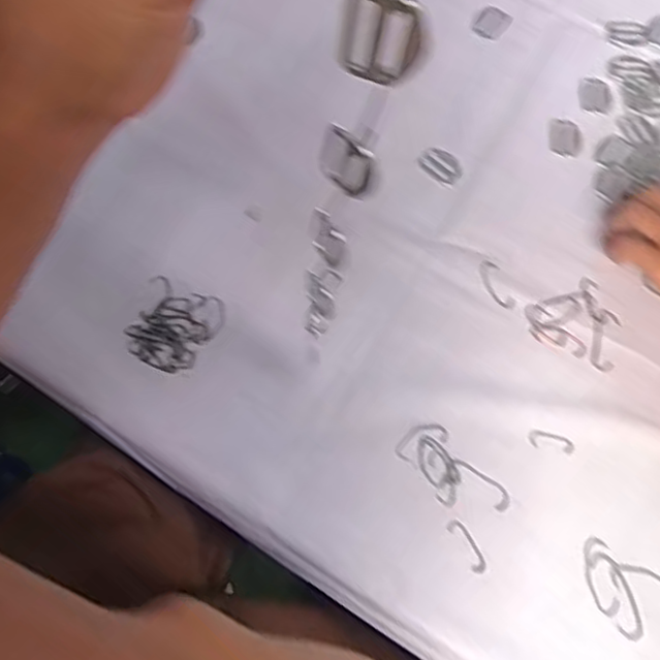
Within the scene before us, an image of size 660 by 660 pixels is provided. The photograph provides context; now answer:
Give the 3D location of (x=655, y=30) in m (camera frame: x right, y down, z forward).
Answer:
(0.277, -0.257, 0.598)

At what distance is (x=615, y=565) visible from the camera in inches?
19.28

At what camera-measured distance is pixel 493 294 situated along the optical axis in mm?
528

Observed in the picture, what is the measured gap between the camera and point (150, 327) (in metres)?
0.497

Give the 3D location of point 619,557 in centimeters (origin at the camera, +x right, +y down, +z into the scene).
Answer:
(19.2, 15.1, 49.0)

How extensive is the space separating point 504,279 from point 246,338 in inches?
7.87

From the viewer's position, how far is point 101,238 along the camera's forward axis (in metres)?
0.506

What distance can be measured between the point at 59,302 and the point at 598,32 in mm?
497

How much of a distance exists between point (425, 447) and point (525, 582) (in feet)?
0.349

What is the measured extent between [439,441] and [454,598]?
0.102m

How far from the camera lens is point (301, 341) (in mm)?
507

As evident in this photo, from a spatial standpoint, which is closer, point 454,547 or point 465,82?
point 454,547

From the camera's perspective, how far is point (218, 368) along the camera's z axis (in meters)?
0.494

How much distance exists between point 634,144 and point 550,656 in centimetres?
38.7

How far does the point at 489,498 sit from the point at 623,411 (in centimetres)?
11.6

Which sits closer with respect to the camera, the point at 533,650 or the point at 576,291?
the point at 533,650

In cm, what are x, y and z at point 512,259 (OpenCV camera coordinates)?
(13.9, -5.5, 53.9)

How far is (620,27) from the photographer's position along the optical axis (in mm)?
597

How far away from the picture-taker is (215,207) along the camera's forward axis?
0.535m

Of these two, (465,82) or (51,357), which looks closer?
(51,357)

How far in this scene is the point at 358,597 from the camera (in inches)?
18.94
